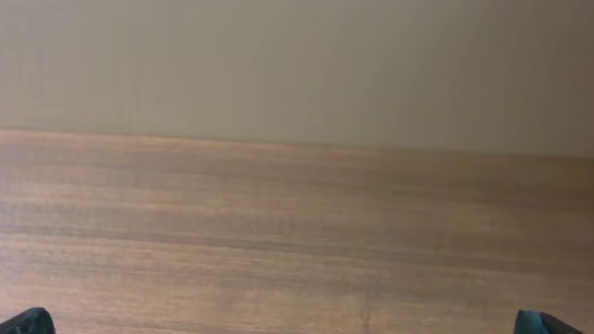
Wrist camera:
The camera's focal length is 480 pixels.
What's nearer the camera in this picture, the point at (109,208) or the point at (265,66)?
[A] the point at (109,208)
[B] the point at (265,66)
A
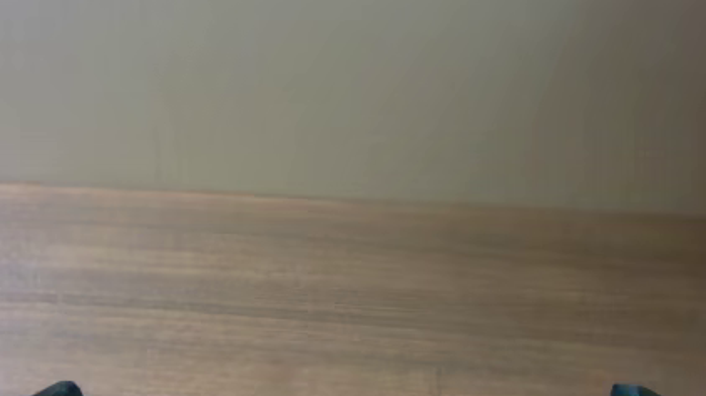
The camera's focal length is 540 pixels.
What's nearer the camera in this picture, the point at (703,243) or the point at (151,328)?
[A] the point at (151,328)
[B] the point at (703,243)
A
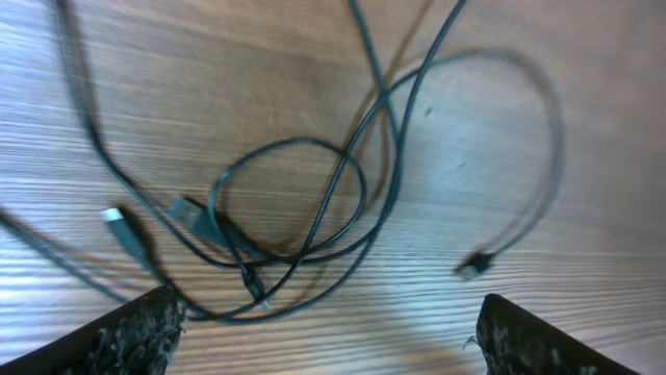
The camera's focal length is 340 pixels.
What's nearer the camera in this picture, the point at (332,290) or the point at (177,143)?
[A] the point at (332,290)
[B] the point at (177,143)
B
